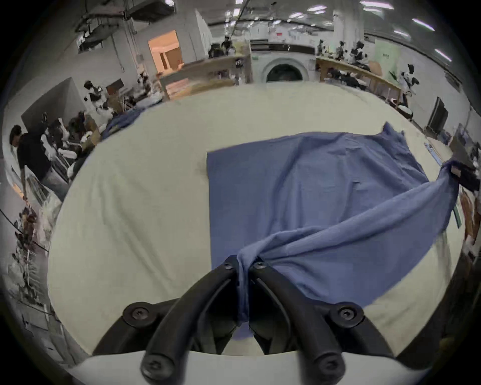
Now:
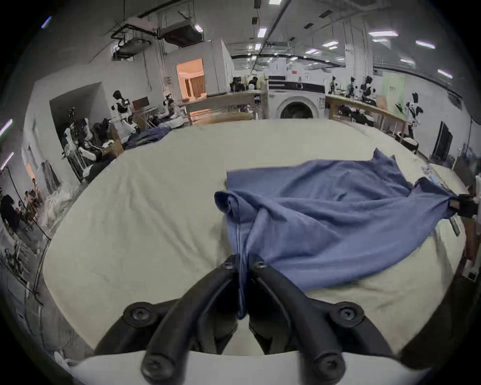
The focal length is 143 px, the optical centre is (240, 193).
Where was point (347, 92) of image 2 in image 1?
[336, 55]
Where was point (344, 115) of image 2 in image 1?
[334, 77]
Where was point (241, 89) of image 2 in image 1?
[221, 54]
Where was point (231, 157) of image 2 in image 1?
[214, 134]
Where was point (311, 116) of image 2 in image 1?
[301, 78]
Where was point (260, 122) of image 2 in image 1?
[245, 88]
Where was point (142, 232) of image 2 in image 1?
[122, 257]
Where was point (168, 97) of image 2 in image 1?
[142, 74]
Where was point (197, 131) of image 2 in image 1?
[174, 106]
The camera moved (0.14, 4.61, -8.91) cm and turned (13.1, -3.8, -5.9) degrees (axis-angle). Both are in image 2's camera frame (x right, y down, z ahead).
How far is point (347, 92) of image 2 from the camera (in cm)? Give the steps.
Match in image 1: (336, 55)
Lens distortion: too large to triangulate
Depth ≈ 324.2 cm
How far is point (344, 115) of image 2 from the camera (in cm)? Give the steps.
Match in image 1: (334, 77)
Lens distortion: too large to triangulate
Depth ≈ 352.9 cm
